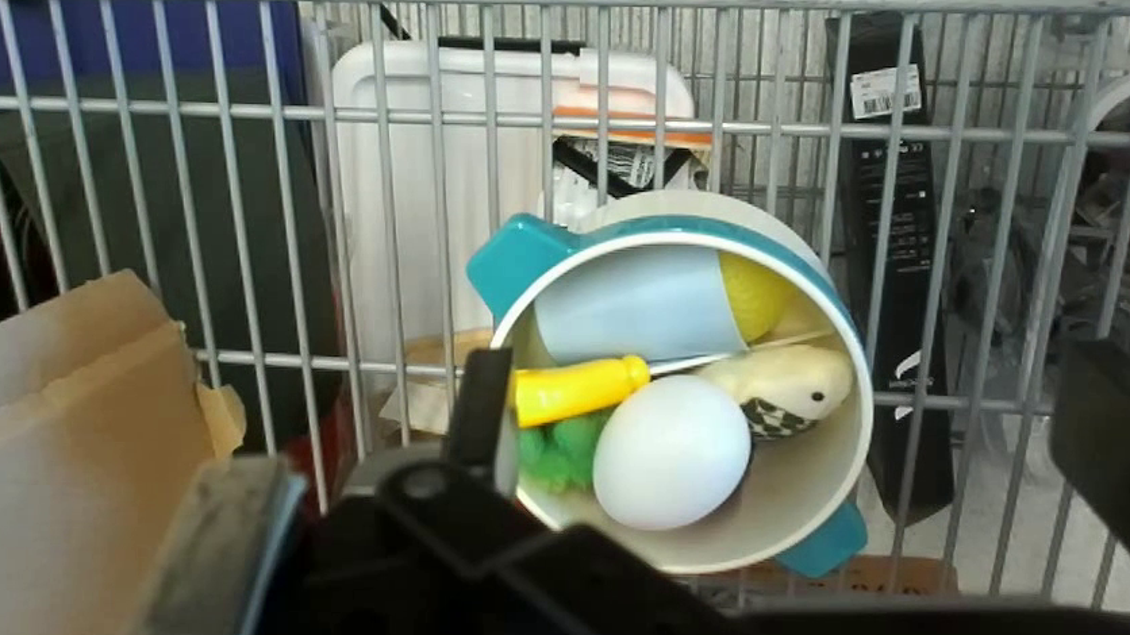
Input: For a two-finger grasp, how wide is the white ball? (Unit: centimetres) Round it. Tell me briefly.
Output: Around 5 cm, I'd say.
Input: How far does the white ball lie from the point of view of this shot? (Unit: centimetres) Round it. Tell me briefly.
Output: Approximately 30 cm.
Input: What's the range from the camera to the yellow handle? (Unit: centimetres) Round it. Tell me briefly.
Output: I'd say 31 cm.
